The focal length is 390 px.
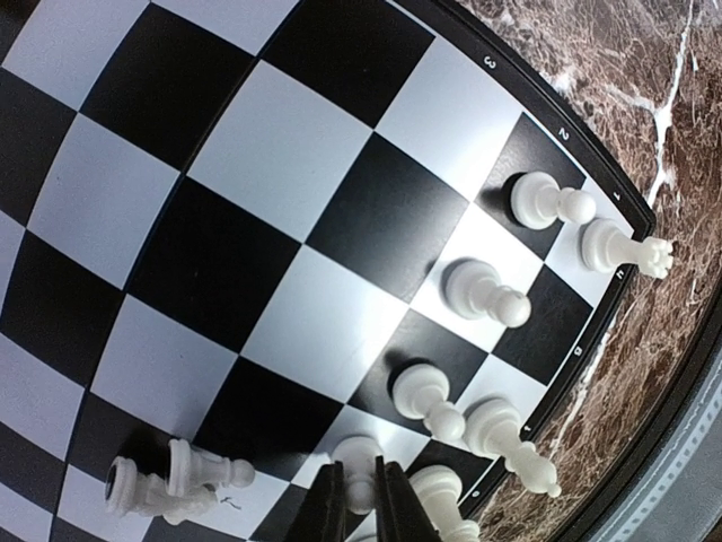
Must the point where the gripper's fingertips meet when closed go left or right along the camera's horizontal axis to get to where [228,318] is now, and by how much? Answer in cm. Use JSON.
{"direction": "left", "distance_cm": 3.2}

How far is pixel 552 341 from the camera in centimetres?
11.3

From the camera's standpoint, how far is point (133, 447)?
9.0 cm

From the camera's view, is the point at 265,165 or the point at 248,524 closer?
the point at 265,165

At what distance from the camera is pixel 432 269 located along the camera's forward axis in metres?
0.098

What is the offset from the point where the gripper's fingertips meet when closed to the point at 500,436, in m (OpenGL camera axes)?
(0.042, 0.006, -0.009)

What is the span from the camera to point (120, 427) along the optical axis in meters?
0.088

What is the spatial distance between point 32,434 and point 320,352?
95 mm

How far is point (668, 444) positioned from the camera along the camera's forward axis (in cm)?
18.3

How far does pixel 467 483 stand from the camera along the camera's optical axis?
119mm

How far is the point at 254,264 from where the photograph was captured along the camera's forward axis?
88 millimetres

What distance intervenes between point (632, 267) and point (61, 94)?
184mm

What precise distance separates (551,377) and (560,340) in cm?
1.4

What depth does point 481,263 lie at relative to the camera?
0.319 feet

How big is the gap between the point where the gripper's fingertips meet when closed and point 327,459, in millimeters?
14

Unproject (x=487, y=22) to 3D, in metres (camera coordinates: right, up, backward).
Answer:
(0.045, 0.081, -0.103)

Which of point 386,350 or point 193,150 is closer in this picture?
point 193,150

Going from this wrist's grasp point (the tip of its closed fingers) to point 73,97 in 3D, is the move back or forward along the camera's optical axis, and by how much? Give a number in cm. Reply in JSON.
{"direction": "back", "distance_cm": 2.3}

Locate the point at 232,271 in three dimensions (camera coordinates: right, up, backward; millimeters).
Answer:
(-27, 0, -87)

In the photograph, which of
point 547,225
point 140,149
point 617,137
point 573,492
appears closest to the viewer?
point 140,149

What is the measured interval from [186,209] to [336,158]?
0.119ft

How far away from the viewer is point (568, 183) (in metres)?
0.102

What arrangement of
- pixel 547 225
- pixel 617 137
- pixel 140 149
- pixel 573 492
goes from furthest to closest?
pixel 573 492 → pixel 617 137 → pixel 547 225 → pixel 140 149

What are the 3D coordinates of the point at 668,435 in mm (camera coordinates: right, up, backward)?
(212, -109, -182)

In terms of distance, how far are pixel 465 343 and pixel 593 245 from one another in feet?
0.169

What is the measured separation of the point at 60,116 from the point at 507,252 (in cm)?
12.2

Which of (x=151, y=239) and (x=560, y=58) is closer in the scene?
(x=151, y=239)
